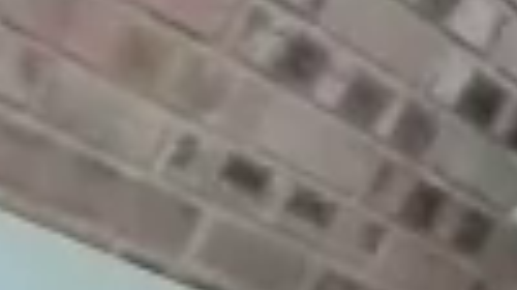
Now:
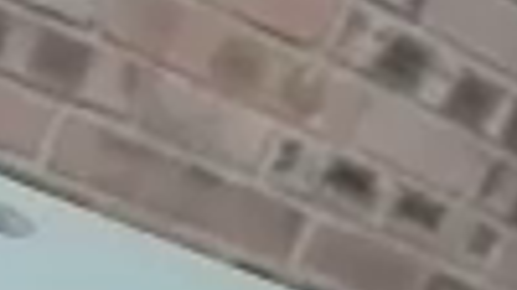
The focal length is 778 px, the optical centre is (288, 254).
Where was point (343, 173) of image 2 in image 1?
[239, 169]
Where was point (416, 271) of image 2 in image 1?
[306, 268]
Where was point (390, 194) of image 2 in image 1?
[283, 191]
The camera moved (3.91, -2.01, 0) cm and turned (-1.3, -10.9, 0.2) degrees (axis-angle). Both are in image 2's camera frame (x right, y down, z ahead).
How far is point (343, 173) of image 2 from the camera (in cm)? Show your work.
Same point in image 1: (239, 169)
Lens distortion: small
Corrected for the turn = (239, 169) rotated by (1.3, 10.9, -0.2) degrees = (387, 150)
Shift in x = 387 - 343 = 44 px
Pixels from centre = 387 - 288 = 99 px
Depth = (focal length × move right - pixels from centre × move ahead) / shift = (778 × 3.91 - 99 × 0) / 44 = (3041.98 - 0) / 44 = 3041.98 / 44 = 69.1 cm
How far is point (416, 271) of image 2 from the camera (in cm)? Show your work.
Same point in image 1: (306, 268)
Lens distortion: small
Corrected for the turn = (306, 268) rotated by (1.3, 10.9, -0.2) degrees = (457, 250)
Shift in x = 457 - 416 = 41 px
Pixels from centre = 457 - 288 = 169 px
Depth = (focal length × move right - pixels from centre × move ahead) / shift = (778 × 3.91 - 169 × 0) / 41 = (3041.98 - 0) / 41 = 3041.98 / 41 = 74.2 cm
